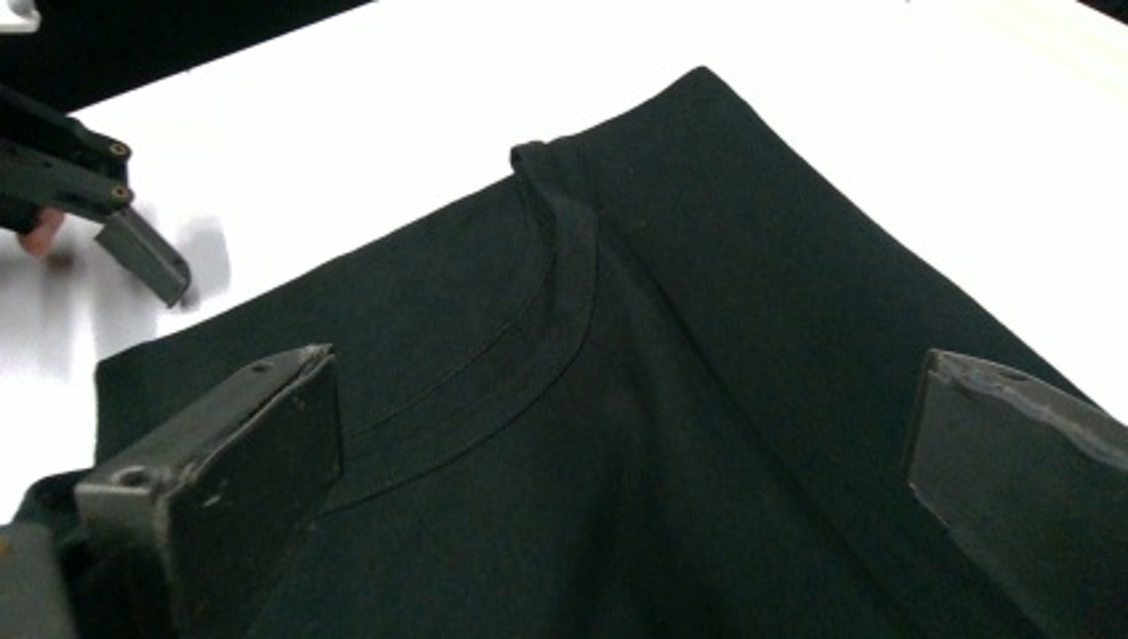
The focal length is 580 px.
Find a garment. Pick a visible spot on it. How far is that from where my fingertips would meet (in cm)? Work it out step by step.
Where the fingertips would meet: pixel (608, 353), depth ≈ 11.2 cm
Garment: pixel (631, 339), depth ≈ 22.2 cm
Forward = object depth − fingertip depth = 22.2 − 11.2 = 11.0 cm
Right of the fingertips ≈ 1.7 cm
Down from the fingertips ≈ 0.1 cm
Straight-line distance = √(forward² + right² + down²) = √(11.0² + 1.7² + 0.1²) = 11.1 cm
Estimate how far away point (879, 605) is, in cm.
16.6
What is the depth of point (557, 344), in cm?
22.4
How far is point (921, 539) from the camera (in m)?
0.173
